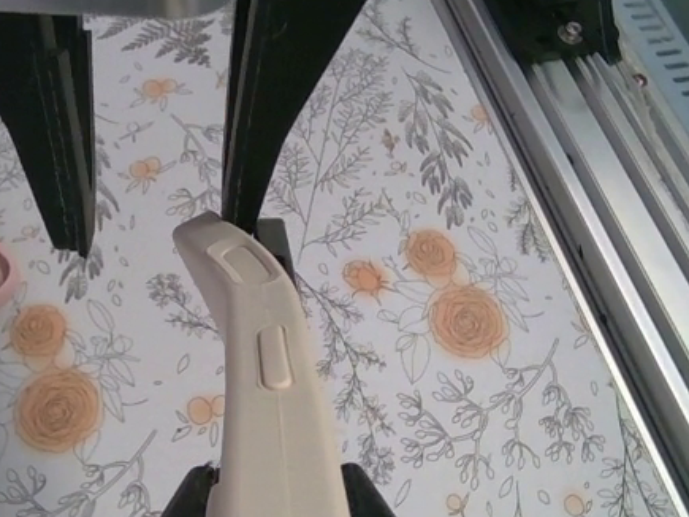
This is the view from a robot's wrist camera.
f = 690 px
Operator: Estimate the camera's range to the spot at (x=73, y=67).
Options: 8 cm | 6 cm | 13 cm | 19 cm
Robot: 13 cm
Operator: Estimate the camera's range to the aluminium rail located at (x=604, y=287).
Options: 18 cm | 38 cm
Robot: 38 cm
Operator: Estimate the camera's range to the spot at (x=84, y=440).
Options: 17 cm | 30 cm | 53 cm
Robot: 30 cm
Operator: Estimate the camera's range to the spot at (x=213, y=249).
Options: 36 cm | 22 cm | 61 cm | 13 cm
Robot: 13 cm
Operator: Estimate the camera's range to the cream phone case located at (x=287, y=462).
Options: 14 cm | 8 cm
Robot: 8 cm
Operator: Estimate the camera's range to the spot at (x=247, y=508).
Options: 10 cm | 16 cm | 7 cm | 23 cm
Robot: 7 cm
